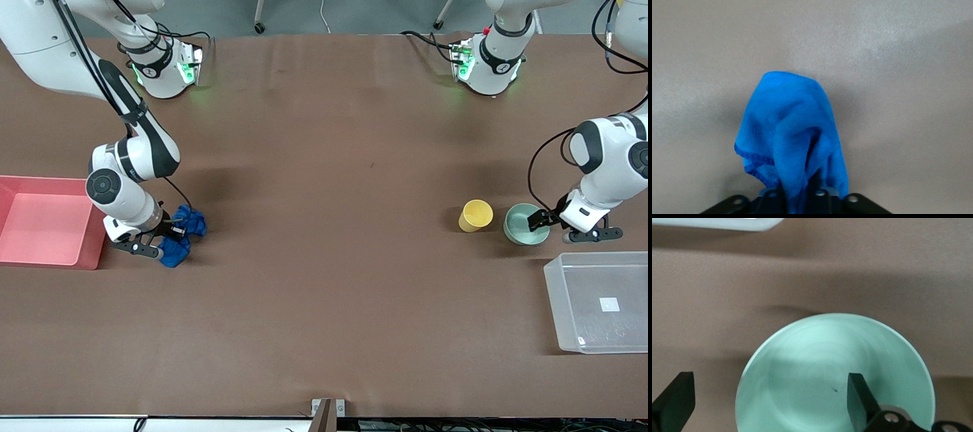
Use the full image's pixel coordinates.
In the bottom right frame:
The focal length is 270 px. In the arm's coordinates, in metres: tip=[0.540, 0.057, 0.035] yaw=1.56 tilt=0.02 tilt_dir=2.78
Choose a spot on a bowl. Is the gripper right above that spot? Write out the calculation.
Bowl: at (821, 376)
Where the gripper would land: (773, 368)
Error right in the picture: about 0.036 m
Error up in the picture: about -0.007 m
Picture right, in the arm's axes = (cos(yaw), sin(yaw)) = (cos(1.56), sin(1.56)) = (0.011, 1.000)
Picture up, in the arm's axes = (-sin(yaw), cos(yaw)) = (-1.000, 0.011)
Move = error right * picture right + error up * picture up = 0.036 * (0.011, 1.000) + (-0.007) * (-1.000, 0.011) = (0.007, 0.036) m
Target = tip + move = (0.540, 0.057) + (0.007, 0.036) = (0.547, 0.093) m
Distance to move = sqrt(0.007^2 + 0.036^2) = 0.037 m
Lined up (within 0.02 m)? 0.037 >= 0.02, so no
